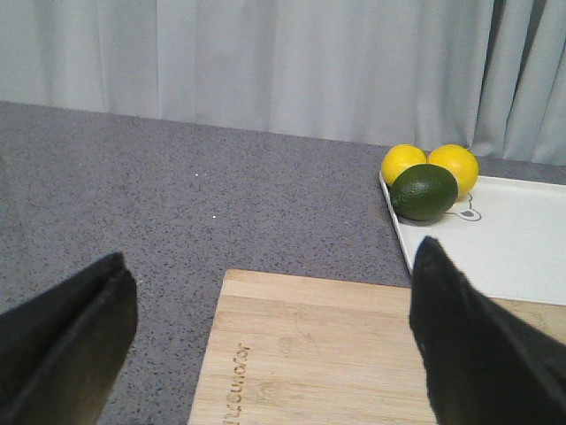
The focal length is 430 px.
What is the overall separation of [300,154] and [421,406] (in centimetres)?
43.5

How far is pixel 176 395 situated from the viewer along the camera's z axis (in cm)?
30.2

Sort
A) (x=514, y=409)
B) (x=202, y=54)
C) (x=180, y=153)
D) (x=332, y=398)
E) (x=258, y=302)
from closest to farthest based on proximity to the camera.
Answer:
(x=514, y=409)
(x=332, y=398)
(x=258, y=302)
(x=180, y=153)
(x=202, y=54)

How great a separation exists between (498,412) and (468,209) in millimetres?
536

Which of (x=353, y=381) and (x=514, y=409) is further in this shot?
(x=353, y=381)

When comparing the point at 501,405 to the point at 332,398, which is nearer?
the point at 501,405

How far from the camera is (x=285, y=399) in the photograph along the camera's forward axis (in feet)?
0.946

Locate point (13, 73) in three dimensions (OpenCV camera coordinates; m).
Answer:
(-0.440, -0.193, 0.712)

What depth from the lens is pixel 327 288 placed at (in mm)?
386

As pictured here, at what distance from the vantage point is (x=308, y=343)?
331mm

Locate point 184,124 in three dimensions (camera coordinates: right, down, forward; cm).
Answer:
(-16.7, -11.5, 73.0)

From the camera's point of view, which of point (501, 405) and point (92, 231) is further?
point (92, 231)

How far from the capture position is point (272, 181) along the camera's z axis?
0.584 meters

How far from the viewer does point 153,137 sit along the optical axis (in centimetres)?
66.8

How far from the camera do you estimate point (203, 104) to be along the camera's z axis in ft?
2.350

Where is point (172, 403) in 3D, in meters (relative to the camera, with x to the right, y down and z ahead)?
(-0.075, 0.142, 0.296)

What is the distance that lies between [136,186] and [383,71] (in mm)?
408

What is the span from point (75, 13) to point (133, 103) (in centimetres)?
15.1

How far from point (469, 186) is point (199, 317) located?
1.256 ft

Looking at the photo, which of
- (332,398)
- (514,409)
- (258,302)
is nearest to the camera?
(514,409)

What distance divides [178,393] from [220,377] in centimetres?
3.3

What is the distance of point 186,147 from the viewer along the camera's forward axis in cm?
65.2

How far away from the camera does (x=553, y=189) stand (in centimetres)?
63.7
